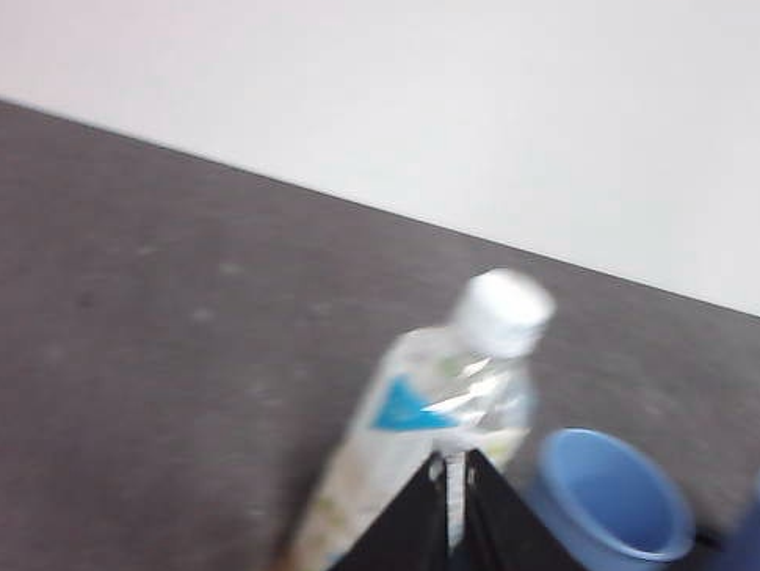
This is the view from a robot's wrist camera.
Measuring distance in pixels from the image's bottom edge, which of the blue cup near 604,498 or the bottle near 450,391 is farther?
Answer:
the bottle
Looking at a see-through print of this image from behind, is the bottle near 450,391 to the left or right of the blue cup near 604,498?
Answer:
right
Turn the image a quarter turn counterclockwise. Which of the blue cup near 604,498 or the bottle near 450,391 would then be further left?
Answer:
the bottle
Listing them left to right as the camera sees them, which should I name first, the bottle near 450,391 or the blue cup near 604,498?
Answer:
the bottle
